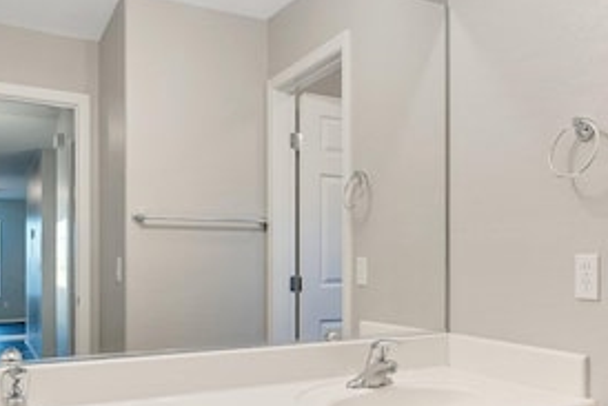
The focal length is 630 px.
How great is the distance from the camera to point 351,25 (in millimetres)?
2012

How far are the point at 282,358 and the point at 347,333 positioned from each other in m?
0.25

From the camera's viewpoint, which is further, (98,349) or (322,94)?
(322,94)

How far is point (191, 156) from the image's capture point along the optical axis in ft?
5.91

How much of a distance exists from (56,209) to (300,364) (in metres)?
0.77

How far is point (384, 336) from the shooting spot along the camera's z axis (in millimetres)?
1973

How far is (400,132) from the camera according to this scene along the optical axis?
2.09 meters

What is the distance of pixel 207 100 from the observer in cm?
184

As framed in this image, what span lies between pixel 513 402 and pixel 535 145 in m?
0.71

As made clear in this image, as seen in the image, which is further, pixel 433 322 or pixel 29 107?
pixel 433 322

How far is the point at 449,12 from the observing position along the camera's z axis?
2.13 metres

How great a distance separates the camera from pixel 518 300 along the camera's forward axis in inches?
69.0

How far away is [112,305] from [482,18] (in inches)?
53.8

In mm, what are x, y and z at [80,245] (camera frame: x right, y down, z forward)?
(-555, 115, 1658)

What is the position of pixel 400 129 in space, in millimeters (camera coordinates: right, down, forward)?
(325, -232, 2091)

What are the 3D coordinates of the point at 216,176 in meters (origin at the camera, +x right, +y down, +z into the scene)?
(-0.24, -0.07, 1.83)

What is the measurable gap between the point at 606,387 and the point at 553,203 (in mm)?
497

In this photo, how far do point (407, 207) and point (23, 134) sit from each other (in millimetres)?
1115

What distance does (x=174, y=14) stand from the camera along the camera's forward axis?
1.82 m

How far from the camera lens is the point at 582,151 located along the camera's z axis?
1583mm

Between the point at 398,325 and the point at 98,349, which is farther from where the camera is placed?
the point at 398,325
